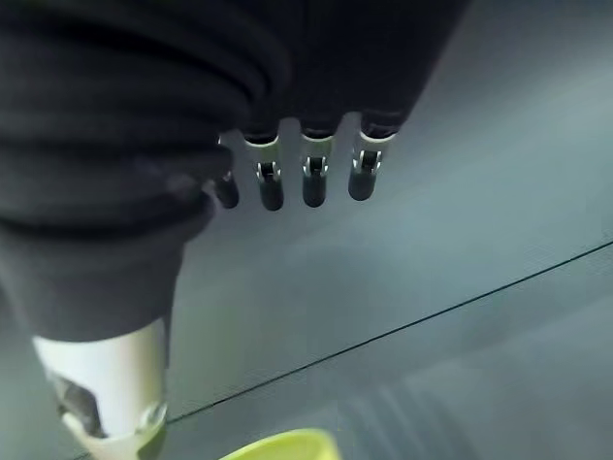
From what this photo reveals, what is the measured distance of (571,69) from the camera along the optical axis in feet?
1.095

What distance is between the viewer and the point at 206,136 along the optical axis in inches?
2.38

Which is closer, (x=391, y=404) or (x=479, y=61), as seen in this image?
(x=391, y=404)

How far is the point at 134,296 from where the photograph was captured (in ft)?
0.205

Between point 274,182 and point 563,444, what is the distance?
12.03 inches

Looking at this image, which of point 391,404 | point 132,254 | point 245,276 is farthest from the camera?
point 245,276

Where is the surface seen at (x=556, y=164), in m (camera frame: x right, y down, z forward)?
(0.239, -0.063, 0.310)

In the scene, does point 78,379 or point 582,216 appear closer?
point 78,379

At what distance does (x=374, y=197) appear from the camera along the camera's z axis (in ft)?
1.076

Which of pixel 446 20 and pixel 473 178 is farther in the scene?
pixel 473 178

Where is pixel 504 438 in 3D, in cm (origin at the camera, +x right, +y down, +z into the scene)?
(16.2, 17.0, 25.2)

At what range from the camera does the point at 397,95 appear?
0.278 ft

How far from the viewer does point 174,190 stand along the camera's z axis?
0.060 m

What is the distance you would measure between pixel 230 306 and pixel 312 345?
0.096 m

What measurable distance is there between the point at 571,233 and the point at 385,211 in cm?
16.3

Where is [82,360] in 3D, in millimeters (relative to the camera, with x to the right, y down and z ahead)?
(-49, 28, 63)

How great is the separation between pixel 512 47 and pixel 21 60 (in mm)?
436

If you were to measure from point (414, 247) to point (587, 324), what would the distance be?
151mm

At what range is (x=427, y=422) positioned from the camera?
26.3cm

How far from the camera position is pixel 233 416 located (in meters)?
0.286

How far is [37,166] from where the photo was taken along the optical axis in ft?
0.142

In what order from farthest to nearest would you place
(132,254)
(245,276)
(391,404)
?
1. (245,276)
2. (391,404)
3. (132,254)

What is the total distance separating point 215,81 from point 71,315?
0.179ft
